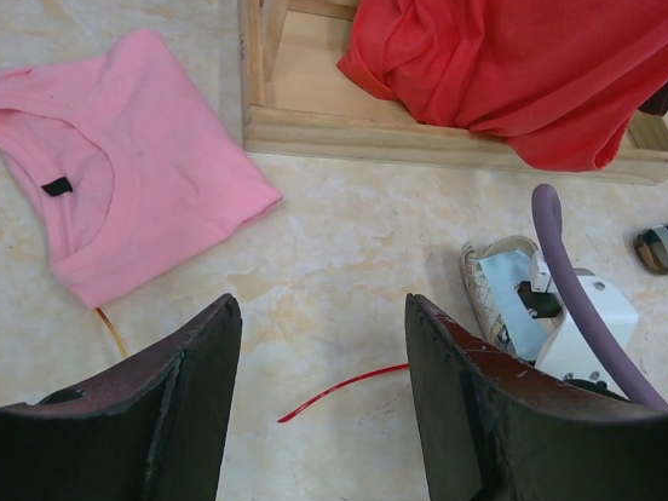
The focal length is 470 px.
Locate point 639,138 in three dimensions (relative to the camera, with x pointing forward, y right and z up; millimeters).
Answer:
(663, 425, 156)

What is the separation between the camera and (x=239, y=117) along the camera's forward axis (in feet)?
1.625

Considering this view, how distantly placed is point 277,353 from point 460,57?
372 mm

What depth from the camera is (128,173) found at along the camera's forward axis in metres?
0.404

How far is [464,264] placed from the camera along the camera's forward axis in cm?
47.7

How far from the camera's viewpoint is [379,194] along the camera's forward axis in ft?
1.661

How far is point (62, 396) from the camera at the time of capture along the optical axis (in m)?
0.074

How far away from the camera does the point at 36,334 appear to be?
1.150 ft

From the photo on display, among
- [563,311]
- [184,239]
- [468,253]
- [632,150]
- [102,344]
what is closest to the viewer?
[563,311]

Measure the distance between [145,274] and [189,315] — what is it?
0.161 feet

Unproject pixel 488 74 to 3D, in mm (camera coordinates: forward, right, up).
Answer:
(500, 163, 186)

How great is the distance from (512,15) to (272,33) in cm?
24.0

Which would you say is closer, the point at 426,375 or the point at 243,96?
the point at 426,375

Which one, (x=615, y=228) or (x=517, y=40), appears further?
(x=615, y=228)

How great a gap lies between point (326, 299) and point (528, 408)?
0.373 m

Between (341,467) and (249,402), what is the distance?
0.293 feet

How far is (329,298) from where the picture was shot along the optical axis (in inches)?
17.18

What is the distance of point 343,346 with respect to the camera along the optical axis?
420 mm

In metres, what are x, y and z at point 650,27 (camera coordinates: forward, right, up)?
(0.346, 0.231, 0.163)

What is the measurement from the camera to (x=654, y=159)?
592 millimetres

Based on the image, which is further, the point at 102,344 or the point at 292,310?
the point at 292,310

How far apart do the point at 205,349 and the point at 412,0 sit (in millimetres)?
540

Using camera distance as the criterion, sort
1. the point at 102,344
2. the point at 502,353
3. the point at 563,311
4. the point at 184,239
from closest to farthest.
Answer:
1. the point at 502,353
2. the point at 563,311
3. the point at 102,344
4. the point at 184,239
